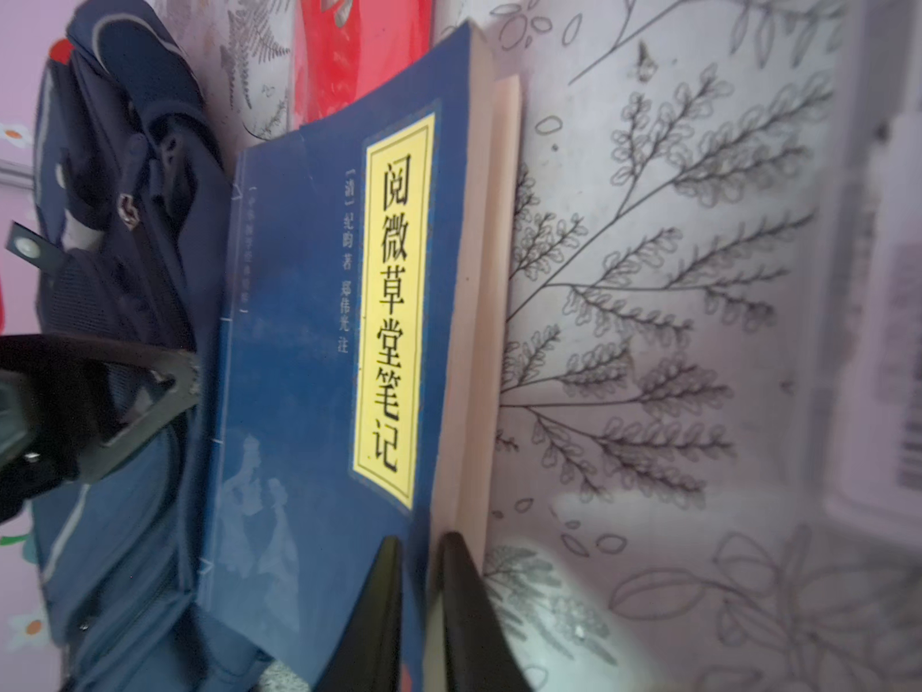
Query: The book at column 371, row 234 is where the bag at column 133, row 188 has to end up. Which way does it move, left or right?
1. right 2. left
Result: 1. right
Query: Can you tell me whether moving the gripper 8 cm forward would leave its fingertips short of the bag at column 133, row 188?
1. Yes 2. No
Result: 1. Yes
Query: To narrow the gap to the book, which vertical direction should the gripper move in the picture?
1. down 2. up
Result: 2. up
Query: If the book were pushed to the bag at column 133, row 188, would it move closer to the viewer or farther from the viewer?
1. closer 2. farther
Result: 2. farther
